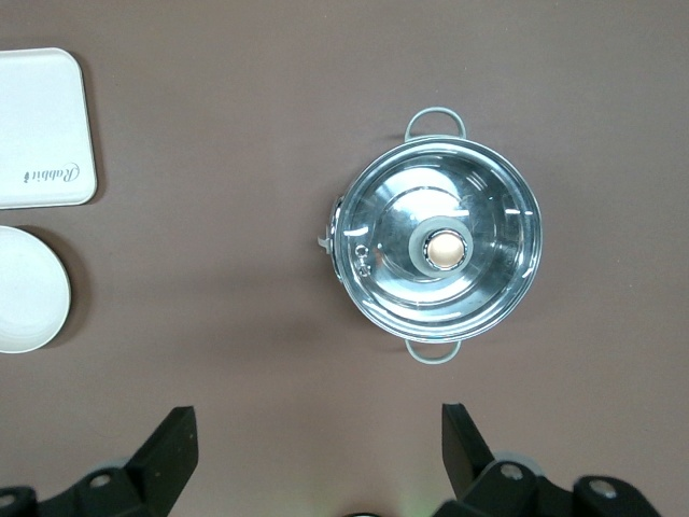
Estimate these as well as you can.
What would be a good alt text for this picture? A lidded metal pot sits on a plain brownish-grey surface, with two white items at the left and black gripper fingers below.
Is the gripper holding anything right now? No, nothing
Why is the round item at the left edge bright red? It isn't red; the round item at the left edge is white.
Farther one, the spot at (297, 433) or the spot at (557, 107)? the spot at (297, 433)
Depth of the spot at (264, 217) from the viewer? 619 millimeters
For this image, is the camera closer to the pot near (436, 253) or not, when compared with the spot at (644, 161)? yes
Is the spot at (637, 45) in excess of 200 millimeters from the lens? yes
